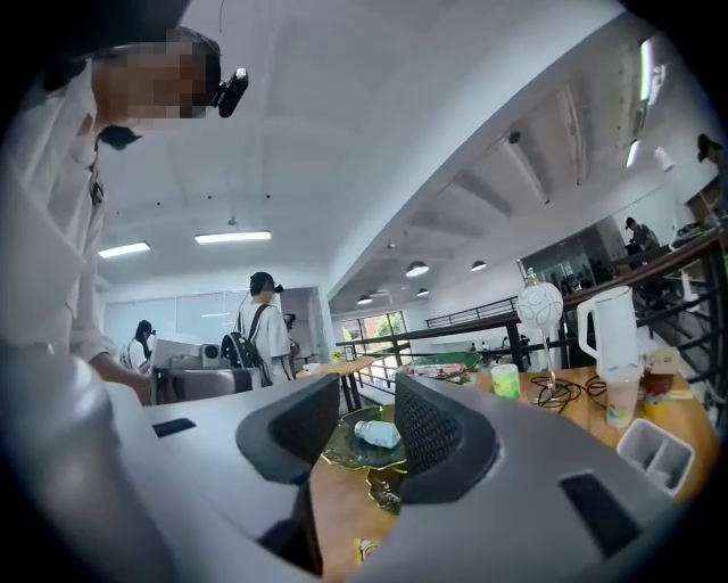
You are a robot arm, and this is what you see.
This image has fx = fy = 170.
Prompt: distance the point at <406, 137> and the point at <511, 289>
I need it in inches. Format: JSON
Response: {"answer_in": 199.7}

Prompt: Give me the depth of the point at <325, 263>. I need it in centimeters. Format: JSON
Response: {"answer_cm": 392.8}

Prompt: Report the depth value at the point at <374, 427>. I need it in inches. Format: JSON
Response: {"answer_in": 10.1}

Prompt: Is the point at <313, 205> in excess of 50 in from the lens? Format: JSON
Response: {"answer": true}

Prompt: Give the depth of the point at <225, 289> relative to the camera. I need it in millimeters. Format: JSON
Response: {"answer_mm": 2987}

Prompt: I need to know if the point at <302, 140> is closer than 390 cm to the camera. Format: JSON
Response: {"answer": true}

